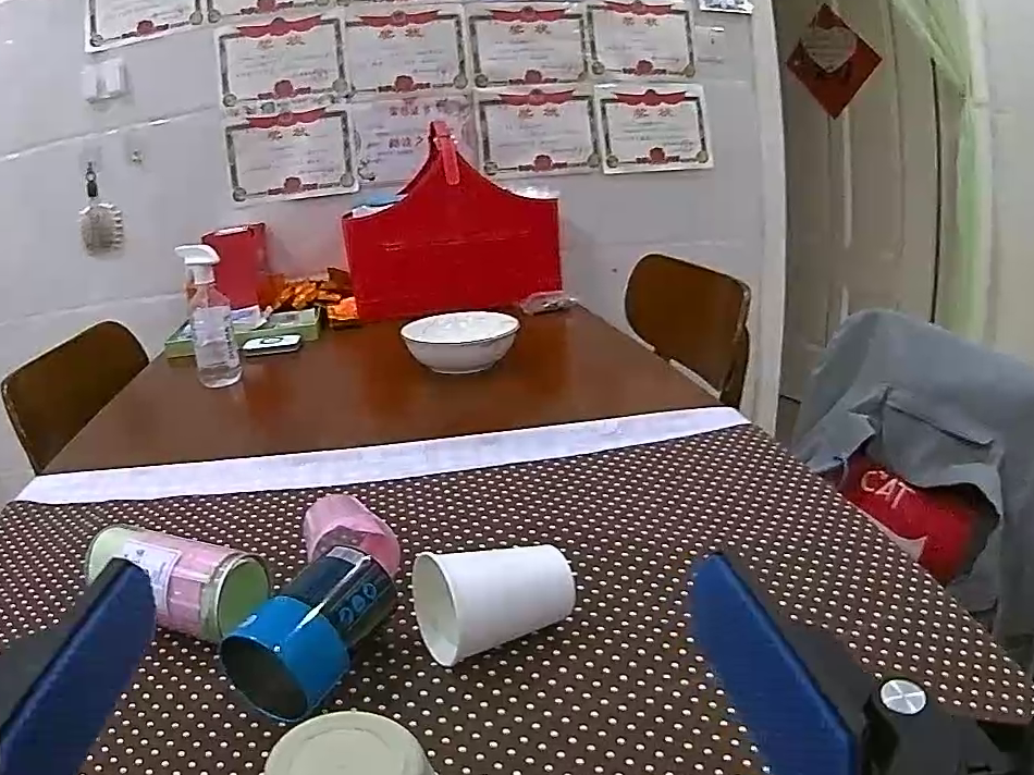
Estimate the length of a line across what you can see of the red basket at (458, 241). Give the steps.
Physical size: about 42.1 cm
Edges: (343, 228), (557, 204)
Apparent size = sqrt((557 - 343)^2 + (228 - 204)^2) = 215 px
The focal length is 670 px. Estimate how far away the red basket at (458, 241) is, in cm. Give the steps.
Distance = focal length * physical size / apparent size = 670 * 42.1 / 215 = 131.2 cm
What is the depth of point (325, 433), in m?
0.78
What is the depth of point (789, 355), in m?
2.52
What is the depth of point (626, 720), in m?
0.33
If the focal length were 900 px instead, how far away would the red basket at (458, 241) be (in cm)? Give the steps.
Distance = focal length * physical size / apparent size = 900 * 42.1 / 215 = 176.2 cm
